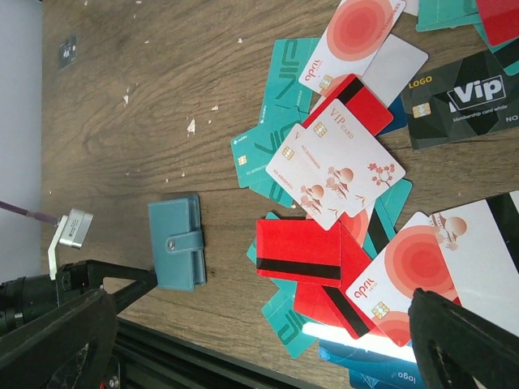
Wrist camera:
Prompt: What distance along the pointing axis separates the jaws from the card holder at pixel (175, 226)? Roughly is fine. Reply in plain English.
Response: The axial distance from the jaws to the card holder at pixel (175, 226) is 241 mm.

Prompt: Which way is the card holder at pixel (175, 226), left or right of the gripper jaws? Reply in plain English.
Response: With respect to the fingers, the card holder at pixel (175, 226) is located on the left.

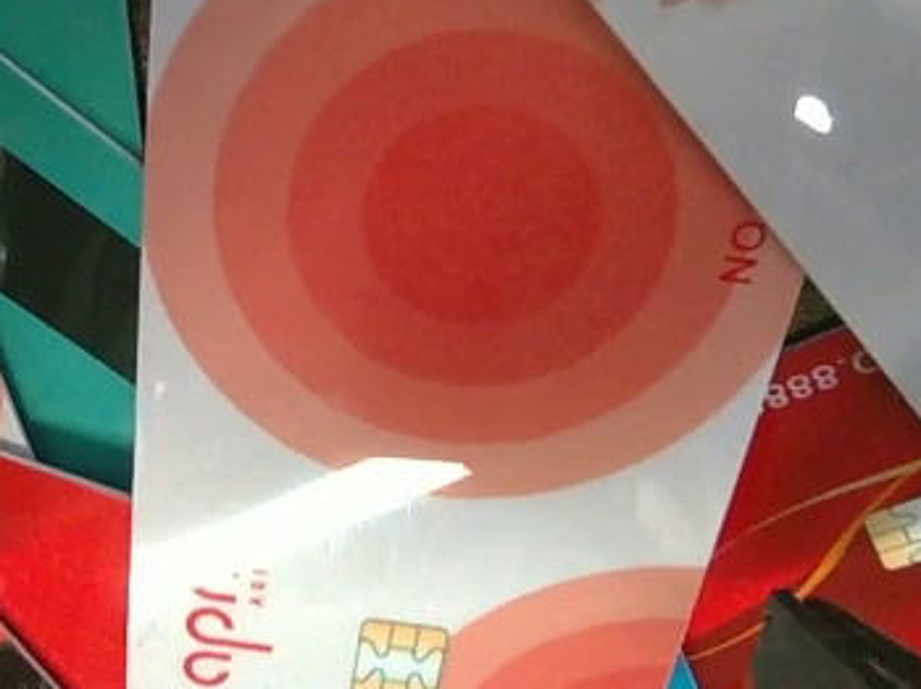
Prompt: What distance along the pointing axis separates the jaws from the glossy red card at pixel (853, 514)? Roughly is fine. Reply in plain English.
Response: The axial distance from the jaws to the glossy red card at pixel (853, 514) is 9 mm.

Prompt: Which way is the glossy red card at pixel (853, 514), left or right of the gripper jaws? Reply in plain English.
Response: With respect to the fingers, the glossy red card at pixel (853, 514) is located on the right.

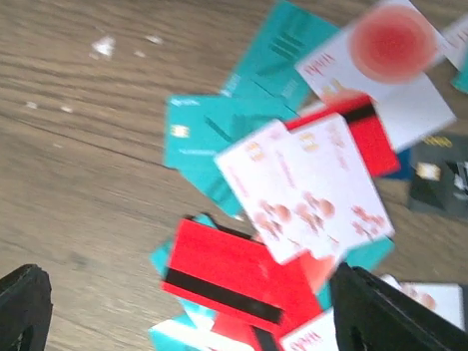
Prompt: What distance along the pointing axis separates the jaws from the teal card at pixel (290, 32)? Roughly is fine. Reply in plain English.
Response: The axial distance from the jaws to the teal card at pixel (290, 32) is 217 mm.

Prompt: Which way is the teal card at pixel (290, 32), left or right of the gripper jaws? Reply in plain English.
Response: With respect to the fingers, the teal card at pixel (290, 32) is located on the right.

